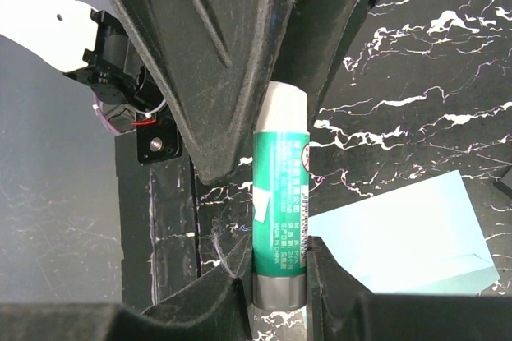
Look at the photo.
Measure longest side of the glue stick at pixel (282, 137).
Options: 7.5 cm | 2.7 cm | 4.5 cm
7.5 cm
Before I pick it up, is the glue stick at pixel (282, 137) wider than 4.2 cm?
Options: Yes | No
No
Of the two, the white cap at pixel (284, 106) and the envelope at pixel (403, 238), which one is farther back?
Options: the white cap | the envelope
the envelope
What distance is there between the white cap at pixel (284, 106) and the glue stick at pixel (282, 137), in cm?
1.0 cm.
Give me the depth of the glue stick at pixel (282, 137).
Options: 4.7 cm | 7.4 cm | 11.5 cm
11.5 cm
